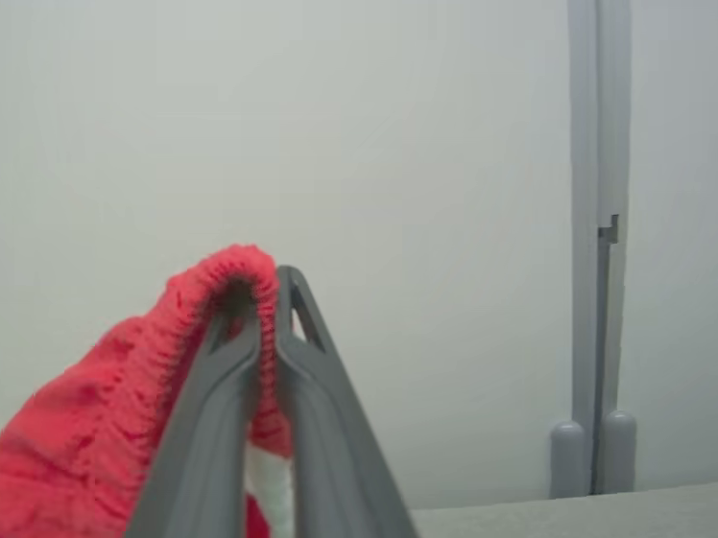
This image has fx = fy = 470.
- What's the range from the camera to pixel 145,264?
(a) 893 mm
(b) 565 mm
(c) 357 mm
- (b)
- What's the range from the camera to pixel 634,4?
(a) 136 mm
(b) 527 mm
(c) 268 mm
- (b)
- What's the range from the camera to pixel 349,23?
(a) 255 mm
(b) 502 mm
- (b)
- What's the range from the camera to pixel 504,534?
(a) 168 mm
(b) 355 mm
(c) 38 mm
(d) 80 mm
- (b)
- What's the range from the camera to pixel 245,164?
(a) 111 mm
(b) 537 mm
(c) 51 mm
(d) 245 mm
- (b)
